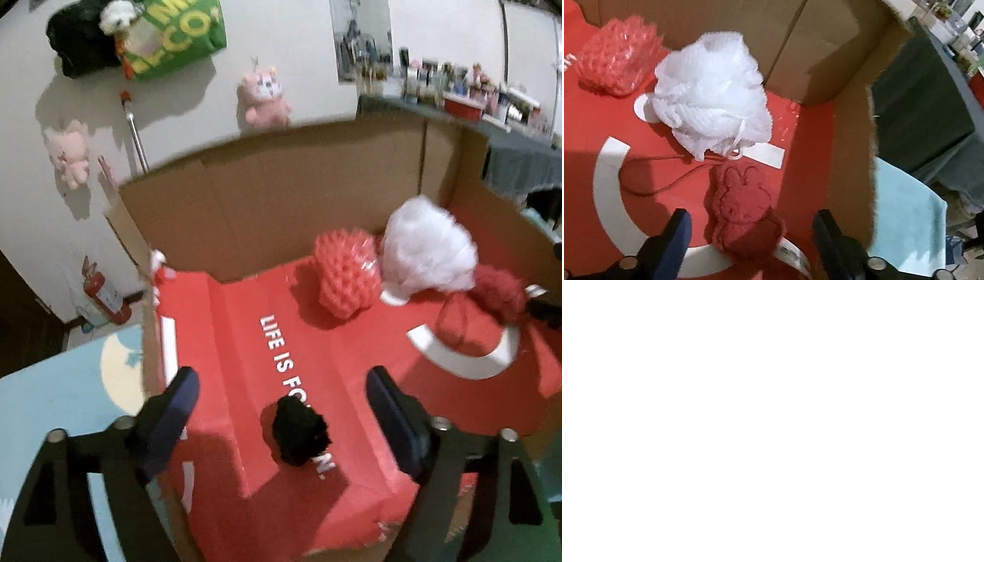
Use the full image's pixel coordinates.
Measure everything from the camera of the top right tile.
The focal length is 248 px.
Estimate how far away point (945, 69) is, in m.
0.523
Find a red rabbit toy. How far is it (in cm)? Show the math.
Pixel: (743, 211)
Edge pixels: (711, 208), (774, 208)
Size in pixels = 774 − 711 = 63 px
True size ≈ 3.9 cm
Distance from the camera = focal length × true size ÷ size in pixels = 248 × 3.9 ÷ 63 = 15.4 cm
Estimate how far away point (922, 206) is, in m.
0.244
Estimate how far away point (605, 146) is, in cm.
16.2
